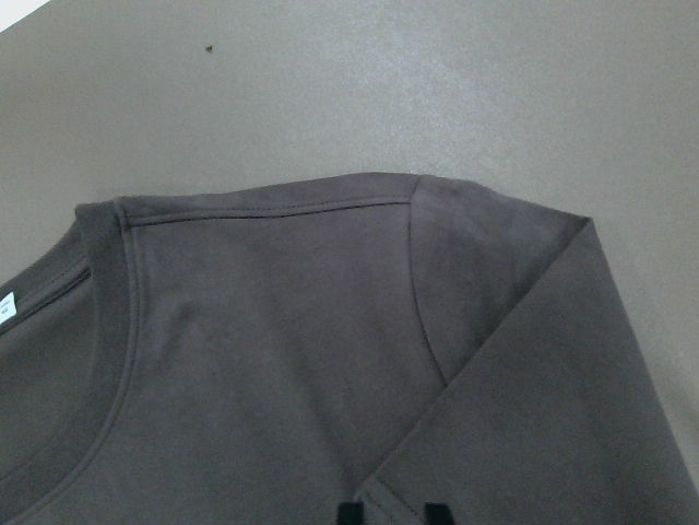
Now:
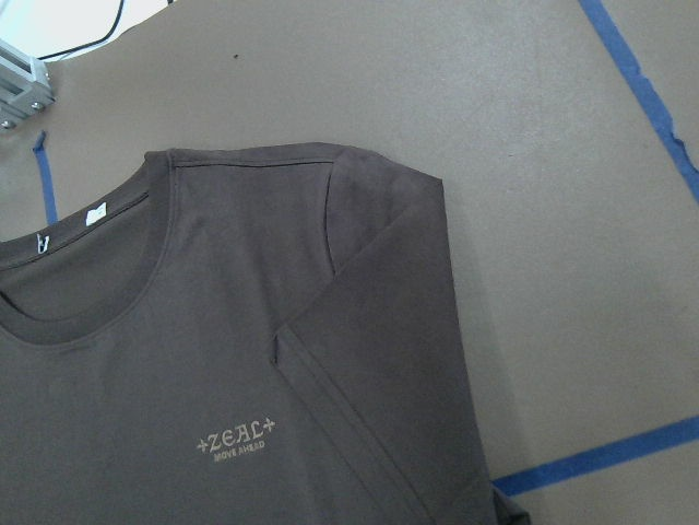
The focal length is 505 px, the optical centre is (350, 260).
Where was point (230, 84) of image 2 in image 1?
[209, 90]
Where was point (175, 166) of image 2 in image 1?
[131, 225]
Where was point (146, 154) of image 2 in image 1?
[78, 209]
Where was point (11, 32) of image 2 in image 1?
out of view
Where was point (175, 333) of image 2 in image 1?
[168, 506]
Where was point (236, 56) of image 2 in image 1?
[210, 48]
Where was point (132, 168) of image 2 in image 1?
[54, 233]
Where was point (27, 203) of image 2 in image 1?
out of view
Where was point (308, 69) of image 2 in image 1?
[335, 60]
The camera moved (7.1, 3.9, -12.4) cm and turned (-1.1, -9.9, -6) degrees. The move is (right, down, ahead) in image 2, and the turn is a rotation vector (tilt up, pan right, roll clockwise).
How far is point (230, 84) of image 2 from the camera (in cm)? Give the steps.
Same point in image 1: (209, 90)
Lens distortion: small
Corrected for the turn = (209, 90) rotated by (1.1, 9.9, 6) degrees = (317, 75)
Disparity in x = 317 − 230 = 87 px
Pixels from centre = 317 − 350 = -33 px
Depth = (focal length × move right − pixels from centre × move ahead) / disparity = (505 × 7.1 − (-33) × (-12.4)) / 87 = (3585.5 − 409.2) / 87 = 3176.3 / 87 = 36.5 cm
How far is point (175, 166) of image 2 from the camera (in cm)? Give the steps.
Same point in image 1: (131, 225)
Lens distortion: small
Corrected for the turn = (131, 225) rotated by (1.1, 9.9, 6) degrees = (233, 200)
Disparity in x = 233 − 175 = 58 px
Pixels from centre = 233 − 350 = -117 px
Depth = (focal length × move right − pixels from centre × move ahead) / disparity = (505 × 7.1 − (-117) × (-12.4)) / 58 = (3585.5 − 1450.8) / 58 = 2134.7 / 58 = 36.8 cm
